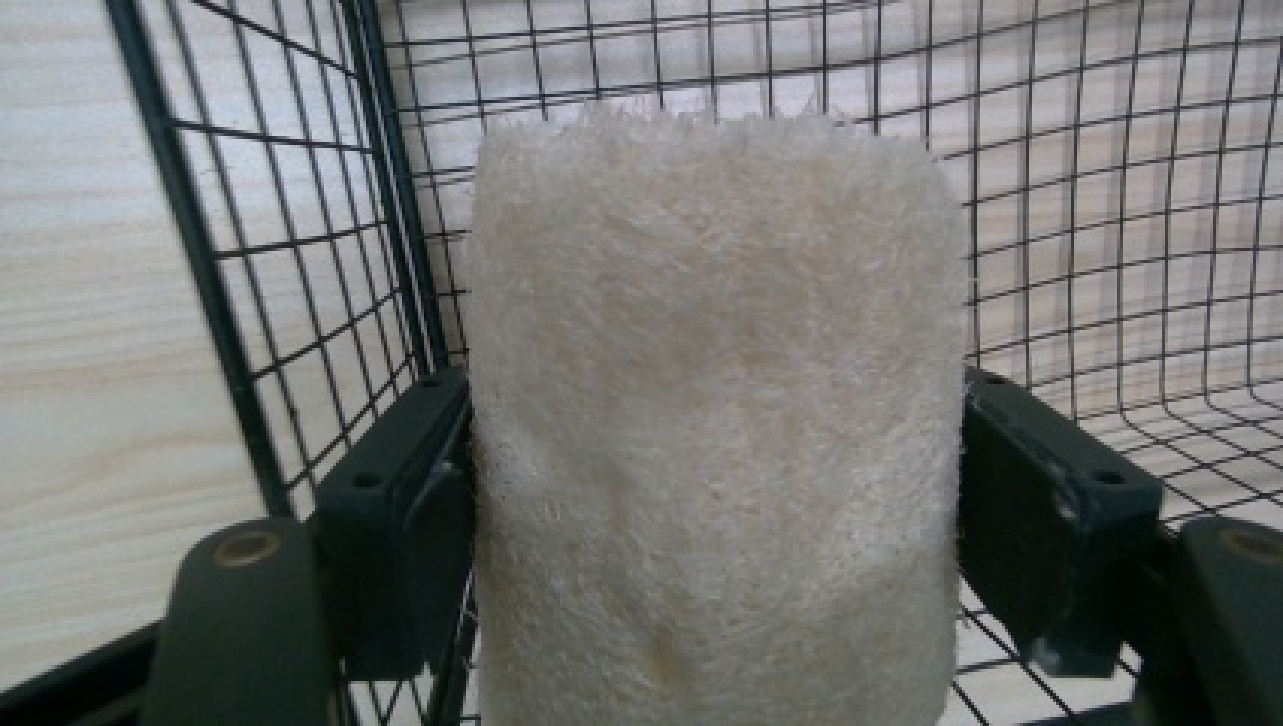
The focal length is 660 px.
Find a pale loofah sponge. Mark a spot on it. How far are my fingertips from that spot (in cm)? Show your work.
Where the fingertips would meet: at (697, 406), depth ≈ 11.4 cm
Pale loofah sponge: at (718, 273), depth ≈ 6.6 cm
Ahead = object depth - fingertip depth = 6.6 - 11.4 = -4.8 cm
Right of the fingertips ≈ -0.2 cm
Down from the fingertips ≈ -1.6 cm
Distance = sqrt(ahead^2 + right^2 + down^2) = sqrt((-4.8)^2 + (-0.2)^2 + (-1.6)^2) = 5.1 cm
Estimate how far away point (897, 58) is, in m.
0.150
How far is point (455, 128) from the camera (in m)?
0.141
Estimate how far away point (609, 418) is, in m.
0.070
